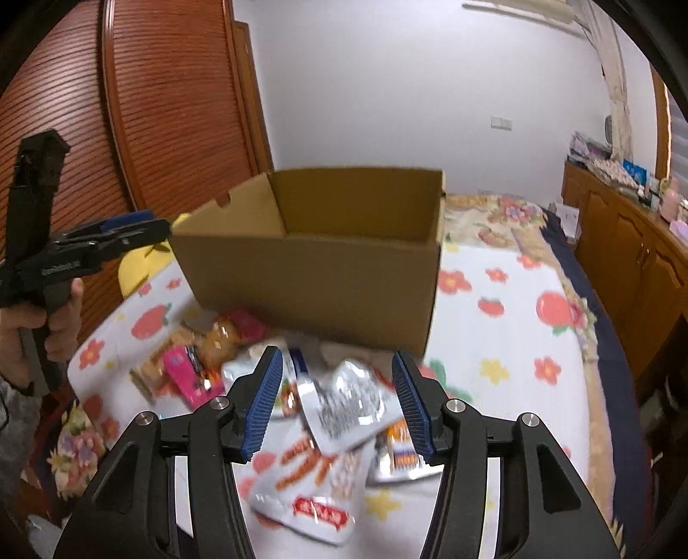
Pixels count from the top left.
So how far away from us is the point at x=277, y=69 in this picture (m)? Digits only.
1.679
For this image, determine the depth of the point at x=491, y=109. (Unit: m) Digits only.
1.384
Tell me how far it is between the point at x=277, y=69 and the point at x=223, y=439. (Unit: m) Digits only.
2.535
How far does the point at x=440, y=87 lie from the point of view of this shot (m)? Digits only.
1.430
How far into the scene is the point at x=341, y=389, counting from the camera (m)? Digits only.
0.190
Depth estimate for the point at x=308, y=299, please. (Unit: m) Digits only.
0.241
